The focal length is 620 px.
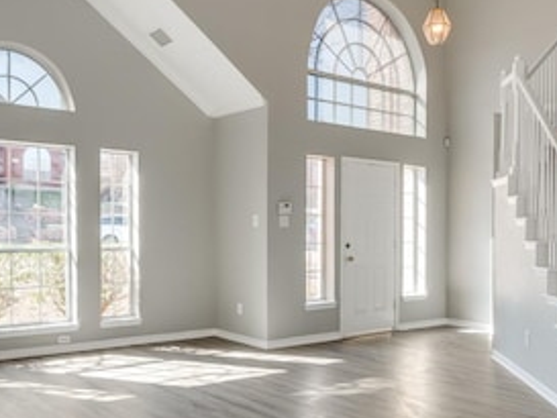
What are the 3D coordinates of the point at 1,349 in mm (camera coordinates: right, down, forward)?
(-2711, 1374, 5808)

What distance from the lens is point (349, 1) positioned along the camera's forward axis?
26.5 ft

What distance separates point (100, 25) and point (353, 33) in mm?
3205

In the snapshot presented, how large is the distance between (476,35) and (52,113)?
560cm

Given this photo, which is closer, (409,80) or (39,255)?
(39,255)

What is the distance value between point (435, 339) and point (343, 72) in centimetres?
343

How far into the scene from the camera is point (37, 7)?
6165 millimetres

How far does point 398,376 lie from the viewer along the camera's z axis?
217 inches

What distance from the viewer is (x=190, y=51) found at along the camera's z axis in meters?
6.71

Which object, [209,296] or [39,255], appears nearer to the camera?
[39,255]

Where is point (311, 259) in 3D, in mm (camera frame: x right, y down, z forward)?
(367, 621, 7473)

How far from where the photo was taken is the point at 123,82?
6.75 meters

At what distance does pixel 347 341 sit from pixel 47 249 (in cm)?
352

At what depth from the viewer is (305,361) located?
6096 millimetres

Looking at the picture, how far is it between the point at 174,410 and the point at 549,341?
9.50 ft

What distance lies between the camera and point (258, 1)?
6.82 metres

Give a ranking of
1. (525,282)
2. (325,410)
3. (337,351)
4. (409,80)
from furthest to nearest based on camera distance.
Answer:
(409,80) > (337,351) > (525,282) > (325,410)

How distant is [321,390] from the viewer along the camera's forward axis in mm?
4983

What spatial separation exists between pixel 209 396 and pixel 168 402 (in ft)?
1.14

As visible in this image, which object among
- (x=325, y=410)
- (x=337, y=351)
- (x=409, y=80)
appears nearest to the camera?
(x=325, y=410)

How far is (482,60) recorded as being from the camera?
8.55 meters

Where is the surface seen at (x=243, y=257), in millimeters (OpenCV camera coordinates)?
(-411, 564, 7031)
